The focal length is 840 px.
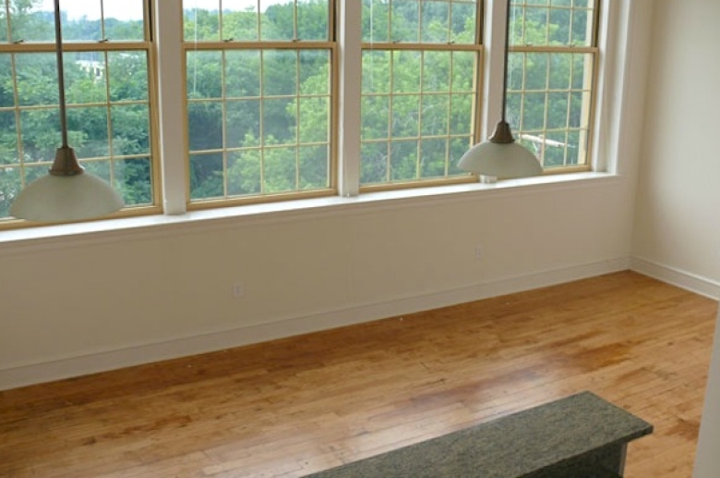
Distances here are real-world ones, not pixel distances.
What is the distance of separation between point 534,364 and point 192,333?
7.19 feet

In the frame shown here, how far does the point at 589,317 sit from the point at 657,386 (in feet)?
3.82

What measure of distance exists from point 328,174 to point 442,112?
3.37 ft

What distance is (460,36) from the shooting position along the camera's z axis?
6145 millimetres

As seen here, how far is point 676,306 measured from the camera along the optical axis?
6438mm

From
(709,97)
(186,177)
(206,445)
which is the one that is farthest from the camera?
(709,97)

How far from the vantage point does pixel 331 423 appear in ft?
14.9

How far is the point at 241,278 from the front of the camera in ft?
17.9

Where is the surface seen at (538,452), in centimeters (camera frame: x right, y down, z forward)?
(56, 67, 262)

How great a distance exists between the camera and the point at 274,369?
5.19 metres

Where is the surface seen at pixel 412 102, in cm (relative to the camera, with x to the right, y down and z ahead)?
(38, -98, 605)

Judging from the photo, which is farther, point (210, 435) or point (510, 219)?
point (510, 219)

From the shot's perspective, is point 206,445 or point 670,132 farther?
point 670,132

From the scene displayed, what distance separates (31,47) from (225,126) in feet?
4.10

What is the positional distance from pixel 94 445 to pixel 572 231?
13.8 ft

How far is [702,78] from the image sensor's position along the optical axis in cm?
648

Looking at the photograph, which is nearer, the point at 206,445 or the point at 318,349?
the point at 206,445

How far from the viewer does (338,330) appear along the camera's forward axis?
19.1 feet

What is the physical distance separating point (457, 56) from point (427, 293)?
1754 millimetres

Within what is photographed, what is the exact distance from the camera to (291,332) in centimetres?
571

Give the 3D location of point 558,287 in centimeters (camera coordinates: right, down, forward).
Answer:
(161, 39, 684)

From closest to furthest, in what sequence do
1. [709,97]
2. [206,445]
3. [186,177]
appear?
[206,445]
[186,177]
[709,97]

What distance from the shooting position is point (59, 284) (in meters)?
4.88
